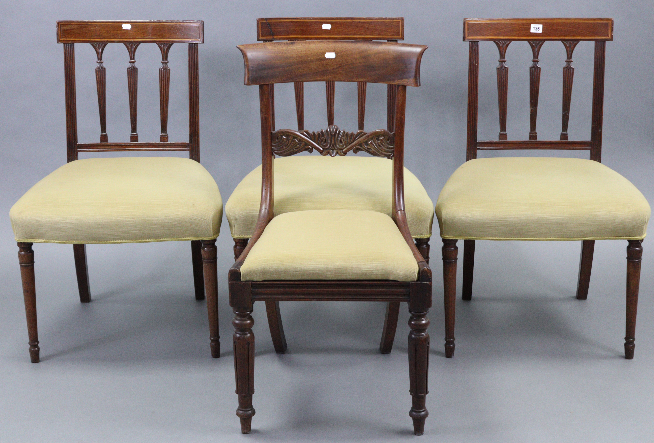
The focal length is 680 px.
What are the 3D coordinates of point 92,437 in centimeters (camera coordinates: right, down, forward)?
(-59, 55, 173)

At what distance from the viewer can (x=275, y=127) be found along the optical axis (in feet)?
9.05

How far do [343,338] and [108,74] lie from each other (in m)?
1.85

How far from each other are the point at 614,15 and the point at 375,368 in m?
2.21

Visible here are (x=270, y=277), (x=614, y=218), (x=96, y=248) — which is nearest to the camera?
(x=270, y=277)

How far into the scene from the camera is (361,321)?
241 cm

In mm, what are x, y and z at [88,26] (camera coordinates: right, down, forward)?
(-870, -710, 2492)

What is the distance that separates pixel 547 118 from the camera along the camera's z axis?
11.0 feet

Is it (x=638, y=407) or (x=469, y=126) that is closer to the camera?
(x=638, y=407)

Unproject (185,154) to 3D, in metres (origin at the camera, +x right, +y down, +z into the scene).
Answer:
(-0.74, -0.35, 3.55)

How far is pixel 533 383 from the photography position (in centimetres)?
199

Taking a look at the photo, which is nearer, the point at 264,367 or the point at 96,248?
the point at 264,367

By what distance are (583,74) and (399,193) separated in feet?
5.98

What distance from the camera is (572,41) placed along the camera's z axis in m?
2.48

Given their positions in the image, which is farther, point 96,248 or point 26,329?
point 96,248

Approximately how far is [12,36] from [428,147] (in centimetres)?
205

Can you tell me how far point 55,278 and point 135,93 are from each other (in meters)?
0.85

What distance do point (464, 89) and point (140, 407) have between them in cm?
210

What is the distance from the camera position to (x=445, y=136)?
3.30m

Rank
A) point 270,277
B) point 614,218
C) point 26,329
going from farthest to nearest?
point 26,329 > point 614,218 > point 270,277

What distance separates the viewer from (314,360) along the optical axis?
2.14 m

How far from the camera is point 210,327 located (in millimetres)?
2121

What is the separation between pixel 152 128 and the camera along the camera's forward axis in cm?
333
